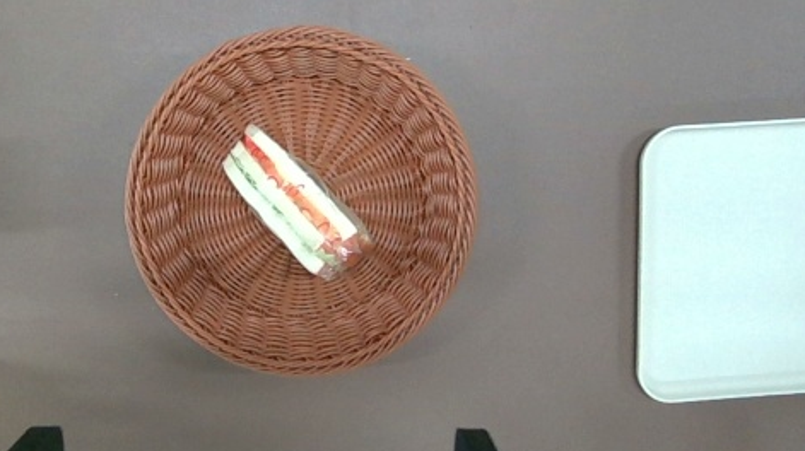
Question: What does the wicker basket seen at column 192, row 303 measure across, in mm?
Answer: Just about 292 mm.

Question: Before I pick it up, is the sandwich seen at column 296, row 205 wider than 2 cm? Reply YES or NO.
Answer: YES.

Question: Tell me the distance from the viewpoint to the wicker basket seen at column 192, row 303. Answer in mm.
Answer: Looks like 581 mm.

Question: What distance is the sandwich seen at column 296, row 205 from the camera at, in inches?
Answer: Close to 20.1 in.

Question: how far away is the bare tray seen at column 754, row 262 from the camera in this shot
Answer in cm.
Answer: The camera is 62.4 cm from the bare tray seen at column 754, row 262.

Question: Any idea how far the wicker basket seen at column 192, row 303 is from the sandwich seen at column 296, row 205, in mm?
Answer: Roughly 143 mm.

